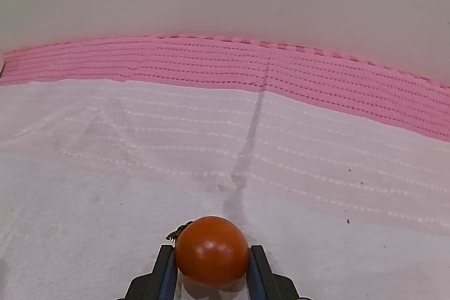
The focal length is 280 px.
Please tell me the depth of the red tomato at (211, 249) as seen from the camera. 0.107 m.
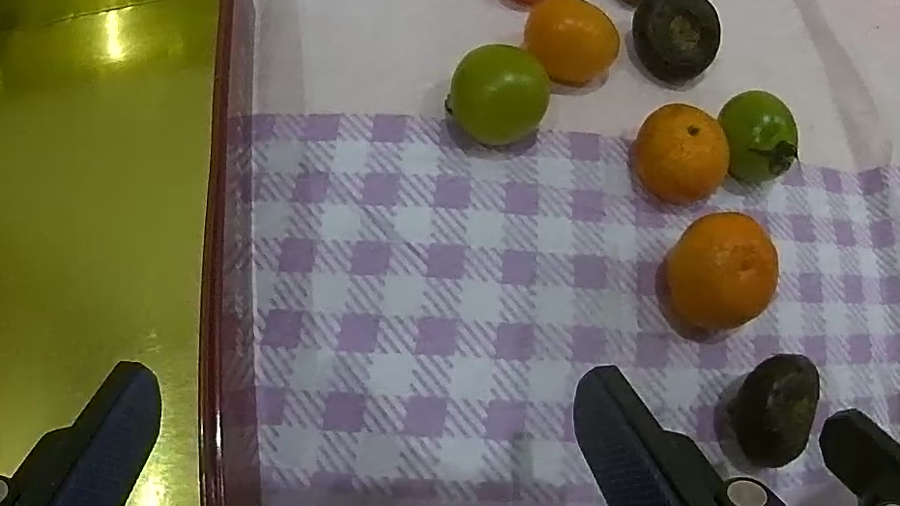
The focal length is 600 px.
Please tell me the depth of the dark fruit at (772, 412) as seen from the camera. 0.146 m.
